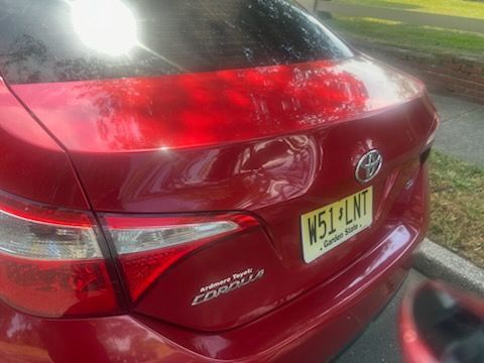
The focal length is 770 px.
camera to the license plate at (336, 223) distance pls
Close to 1.97 m.
Along the viewing direction, how far away is the chrome toyota badge at (368, 166)?
Depth: 1.94 m.
Please estimate how far the corolla badge at (227, 285) lies from the license plate at (336, 223).
Around 0.37 m.
Tell me how far it is between the red tail light lens at (164, 242) and the chrome toyota badge at (368, 166).
roughly 0.59 m
